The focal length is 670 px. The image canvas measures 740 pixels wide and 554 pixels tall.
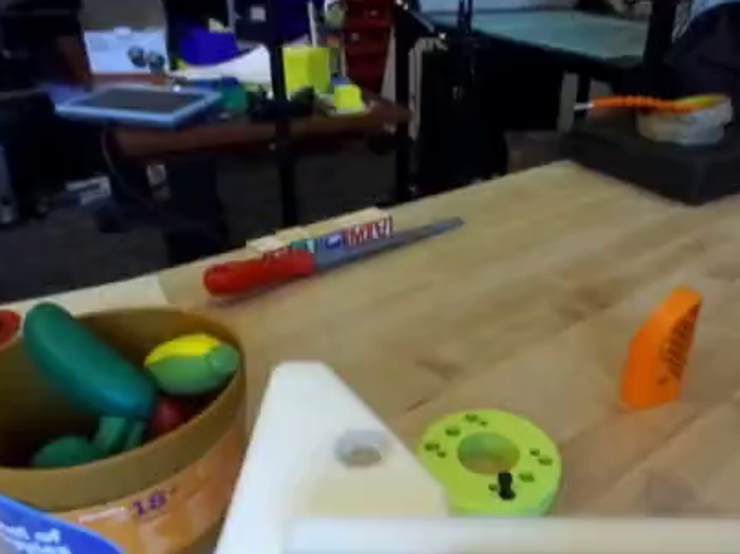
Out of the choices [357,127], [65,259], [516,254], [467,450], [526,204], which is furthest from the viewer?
[65,259]

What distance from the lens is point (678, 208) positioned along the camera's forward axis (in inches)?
31.45

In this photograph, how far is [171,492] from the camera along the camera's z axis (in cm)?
32.5

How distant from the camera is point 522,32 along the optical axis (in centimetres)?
229.2

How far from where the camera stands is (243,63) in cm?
179.6

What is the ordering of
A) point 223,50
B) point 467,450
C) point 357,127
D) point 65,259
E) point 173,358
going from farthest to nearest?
point 65,259, point 223,50, point 357,127, point 467,450, point 173,358

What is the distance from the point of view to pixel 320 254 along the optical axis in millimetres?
670

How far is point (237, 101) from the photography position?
1.635 metres

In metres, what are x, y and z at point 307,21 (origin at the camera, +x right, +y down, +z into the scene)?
(-0.176, -0.743, 1.981)

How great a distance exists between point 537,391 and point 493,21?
235.8 centimetres

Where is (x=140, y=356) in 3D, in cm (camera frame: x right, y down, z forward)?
(-13.4, 4.7, 41.4)

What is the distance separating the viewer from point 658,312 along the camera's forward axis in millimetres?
444

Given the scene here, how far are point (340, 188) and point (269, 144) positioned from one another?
179.8 centimetres

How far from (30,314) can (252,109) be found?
4.230ft

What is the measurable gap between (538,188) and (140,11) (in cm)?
146.7

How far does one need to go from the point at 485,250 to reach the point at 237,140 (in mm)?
957

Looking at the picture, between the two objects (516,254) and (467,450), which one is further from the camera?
(516,254)

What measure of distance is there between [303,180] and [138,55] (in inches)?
61.77

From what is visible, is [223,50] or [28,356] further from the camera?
[223,50]

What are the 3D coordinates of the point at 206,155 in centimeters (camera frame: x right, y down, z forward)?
(-35.6, -27.0, 153.1)

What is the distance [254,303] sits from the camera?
612 mm

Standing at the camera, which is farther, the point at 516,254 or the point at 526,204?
the point at 526,204

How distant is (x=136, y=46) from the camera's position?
6.200 feet
